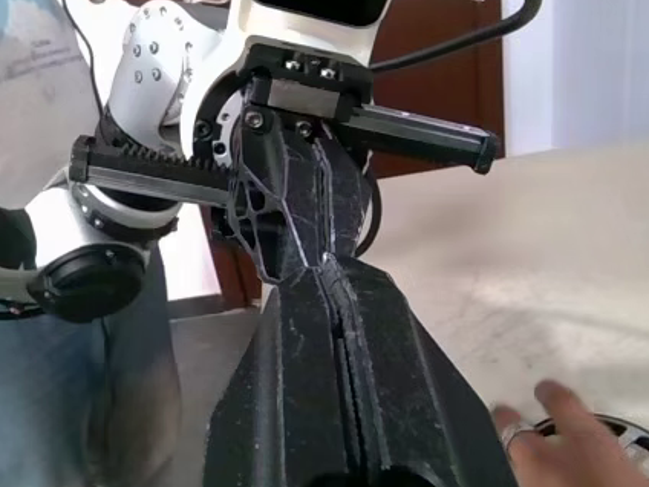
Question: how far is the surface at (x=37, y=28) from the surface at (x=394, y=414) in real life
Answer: Approx. 55.4cm.

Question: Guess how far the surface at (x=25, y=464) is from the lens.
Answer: Approx. 62.3cm.

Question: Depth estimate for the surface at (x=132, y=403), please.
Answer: Approx. 75.8cm.

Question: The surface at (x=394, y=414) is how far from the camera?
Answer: Approx. 6.3cm.

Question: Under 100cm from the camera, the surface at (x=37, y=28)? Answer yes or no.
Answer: Yes.

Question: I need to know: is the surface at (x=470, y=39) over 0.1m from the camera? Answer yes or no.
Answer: Yes.

